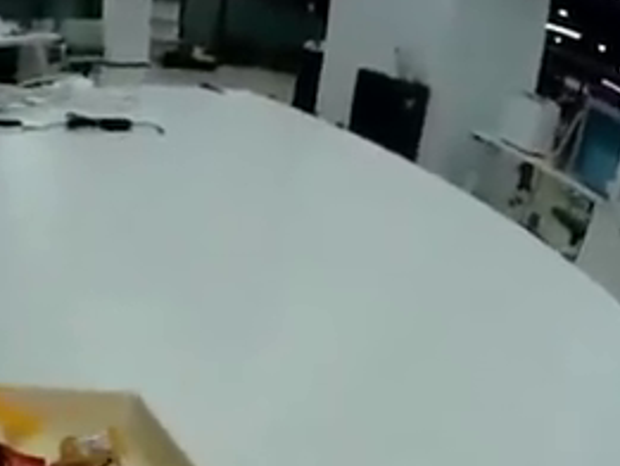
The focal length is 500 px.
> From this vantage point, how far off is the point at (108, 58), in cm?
Roughly 529.7 cm.
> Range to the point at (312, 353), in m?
I'd estimate 0.434 m.
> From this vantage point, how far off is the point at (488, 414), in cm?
42.4 cm from the camera.
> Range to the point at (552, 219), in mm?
The depth is 3197 mm.
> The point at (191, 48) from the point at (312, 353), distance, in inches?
approx 225.6 in
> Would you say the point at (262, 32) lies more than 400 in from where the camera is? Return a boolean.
false
